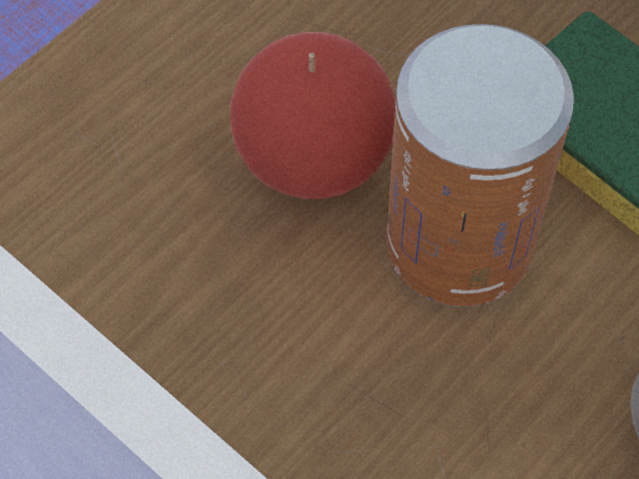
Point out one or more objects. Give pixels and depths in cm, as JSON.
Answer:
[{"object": "can", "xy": [473, 161], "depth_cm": 46.7}]

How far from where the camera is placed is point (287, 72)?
0.550m

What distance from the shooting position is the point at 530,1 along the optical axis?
654 millimetres

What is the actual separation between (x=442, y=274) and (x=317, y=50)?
0.363 feet

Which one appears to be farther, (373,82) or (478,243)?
(373,82)

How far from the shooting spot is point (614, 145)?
1.910 feet

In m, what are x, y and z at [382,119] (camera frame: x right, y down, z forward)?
(0.027, -0.052, 0.558)

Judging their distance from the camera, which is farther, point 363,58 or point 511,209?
point 363,58

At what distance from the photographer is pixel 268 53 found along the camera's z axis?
1.844ft

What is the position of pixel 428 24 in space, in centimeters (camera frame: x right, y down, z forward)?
(5.5, -10.8, 64.8)

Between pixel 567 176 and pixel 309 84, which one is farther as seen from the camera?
pixel 567 176

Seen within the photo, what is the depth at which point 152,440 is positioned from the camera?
1.244 ft

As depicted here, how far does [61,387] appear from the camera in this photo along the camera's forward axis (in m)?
0.389

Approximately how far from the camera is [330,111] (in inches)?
21.43

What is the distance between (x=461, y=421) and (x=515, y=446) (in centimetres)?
2.5

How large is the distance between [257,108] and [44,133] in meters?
0.125

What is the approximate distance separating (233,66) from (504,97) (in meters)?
0.197

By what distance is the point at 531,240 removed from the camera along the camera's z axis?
1.773 ft
